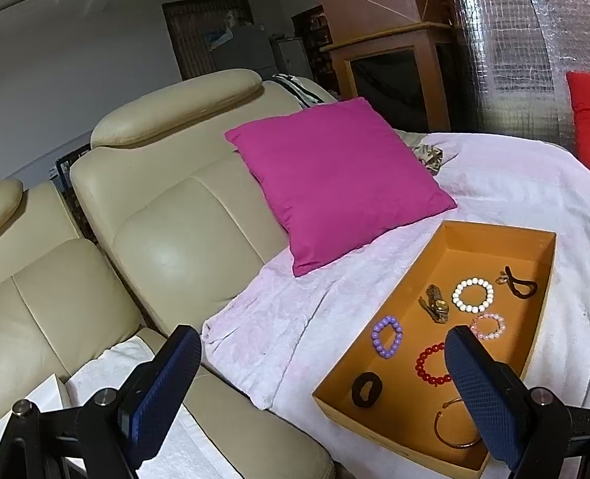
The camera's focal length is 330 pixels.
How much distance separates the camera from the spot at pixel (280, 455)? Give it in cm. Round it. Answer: About 35 centimeters.
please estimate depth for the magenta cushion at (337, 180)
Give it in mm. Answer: Estimated at 642 millimeters.
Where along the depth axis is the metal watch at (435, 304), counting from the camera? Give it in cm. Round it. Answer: About 42 centimeters.
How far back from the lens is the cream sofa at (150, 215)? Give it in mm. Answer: Around 649 millimeters.
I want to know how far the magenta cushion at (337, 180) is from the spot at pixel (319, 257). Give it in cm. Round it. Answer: 16 centimeters
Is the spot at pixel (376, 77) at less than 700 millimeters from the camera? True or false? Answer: false
